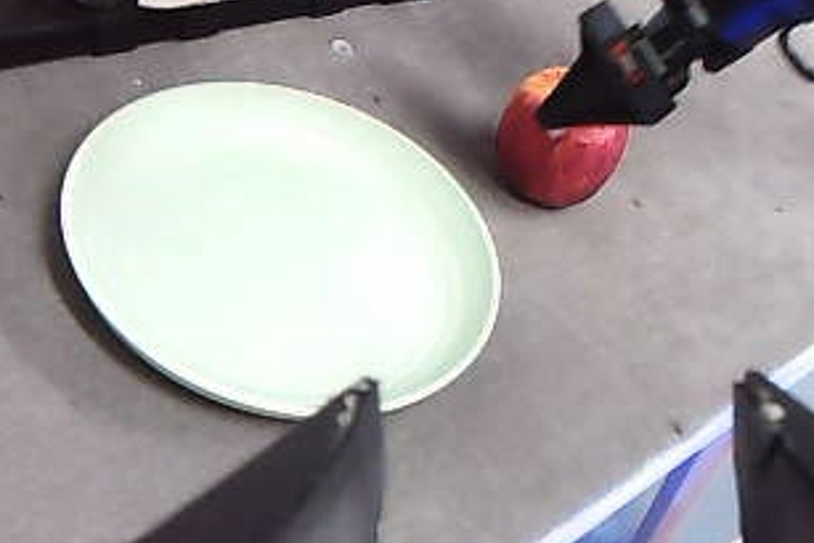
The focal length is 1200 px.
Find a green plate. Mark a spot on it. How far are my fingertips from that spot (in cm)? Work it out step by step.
Where the fingertips would meet: pixel (560, 417), depth ≈ 13.3 cm
Green plate: pixel (271, 245), depth ≈ 56.3 cm
Forward = object depth − fingertip depth = 56.3 − 13.3 = 43.0 cm
Right of the fingertips ≈ -13.5 cm
Down from the fingertips ≈ 0.6 cm
Distance = √(forward² + right² + down²) = √(43.0² + (-13.5)² + 0.6²) = 45.1 cm
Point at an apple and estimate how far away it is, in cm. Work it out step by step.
Pixel: (555, 165)
Edges: (510, 102), (600, 185)
Span in pixels = √((600 − 510)² + (185 − 102)²) = 122 px
True span ≈ 6.7 cm
Depth = focal length × true span ÷ span in pixels = 1200 × 6.7 ÷ 122 = 65.9 cm
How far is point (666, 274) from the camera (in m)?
0.681
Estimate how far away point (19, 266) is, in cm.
50.1
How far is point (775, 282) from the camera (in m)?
0.720
